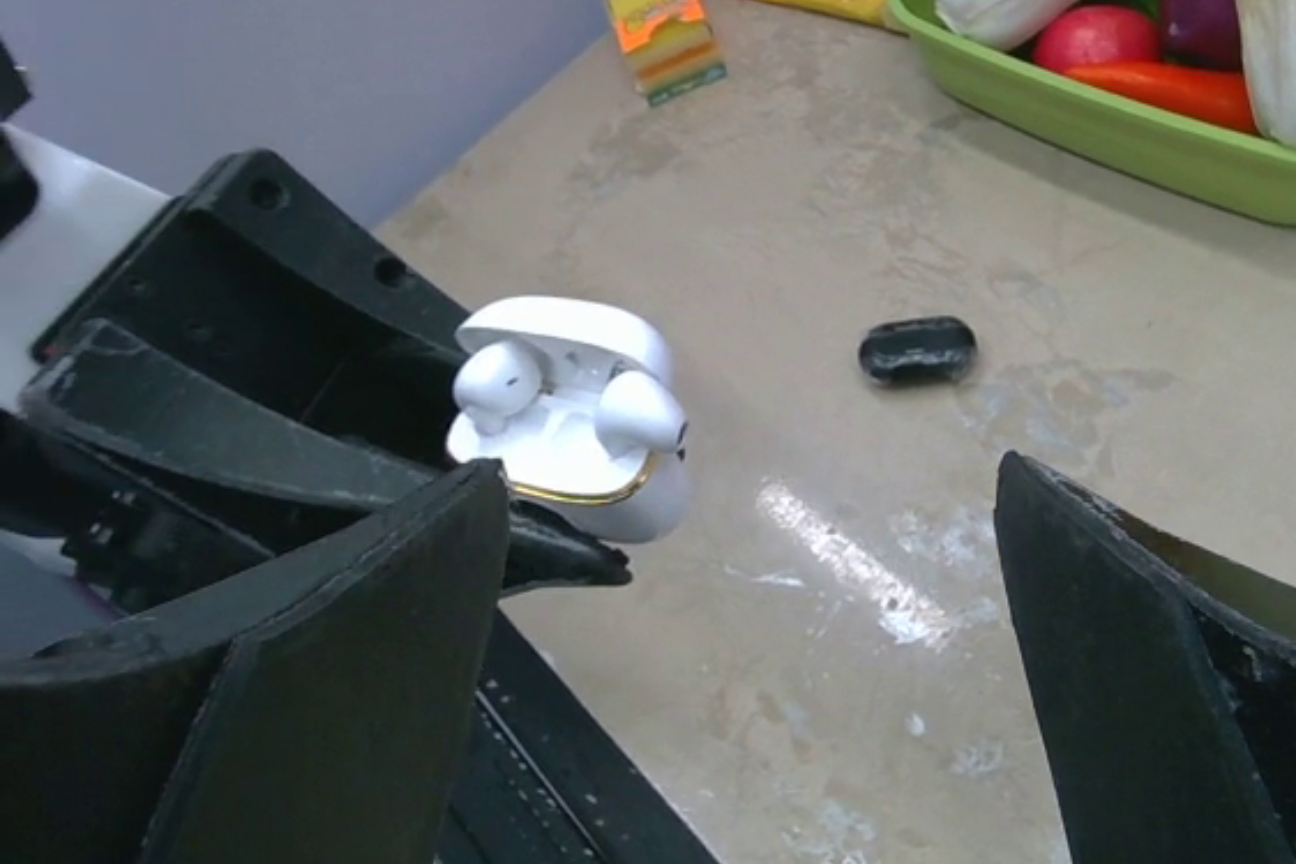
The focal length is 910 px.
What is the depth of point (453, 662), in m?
0.120
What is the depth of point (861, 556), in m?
0.481
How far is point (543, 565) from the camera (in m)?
0.199
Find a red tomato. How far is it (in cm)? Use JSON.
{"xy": [1089, 35], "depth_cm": 53.1}
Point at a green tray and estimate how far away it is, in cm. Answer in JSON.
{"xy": [1269, 180], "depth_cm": 47.7}
